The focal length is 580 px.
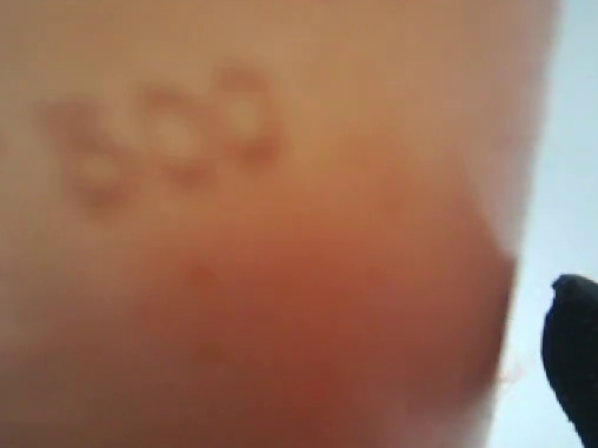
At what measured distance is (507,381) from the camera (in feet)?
0.511

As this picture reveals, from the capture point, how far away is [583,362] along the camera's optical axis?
0.301ft

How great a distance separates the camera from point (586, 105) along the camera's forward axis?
0.239 m

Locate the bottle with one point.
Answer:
[230,213]

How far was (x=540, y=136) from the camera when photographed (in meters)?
0.227

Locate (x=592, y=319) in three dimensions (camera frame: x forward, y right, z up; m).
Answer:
(0.090, 0.045, -0.014)

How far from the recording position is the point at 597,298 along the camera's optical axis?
9.0 centimetres

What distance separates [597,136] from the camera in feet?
0.737

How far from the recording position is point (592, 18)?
0.293 m

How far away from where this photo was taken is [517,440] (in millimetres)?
144

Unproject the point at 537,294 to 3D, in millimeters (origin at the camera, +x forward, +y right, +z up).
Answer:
(174, 71, -21)
